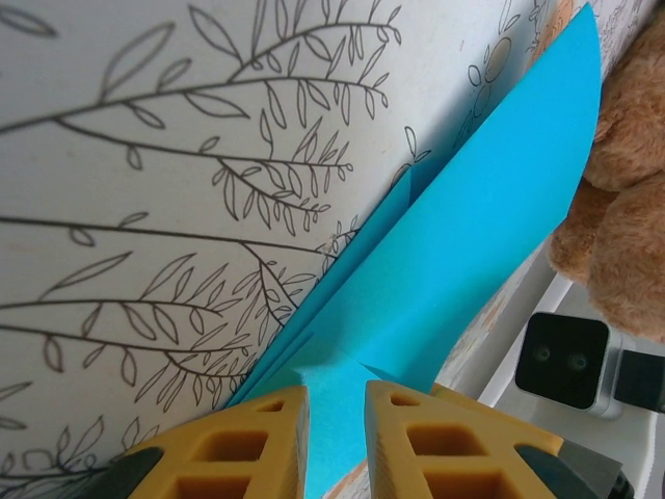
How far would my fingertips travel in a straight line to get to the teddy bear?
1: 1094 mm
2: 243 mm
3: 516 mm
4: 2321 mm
2

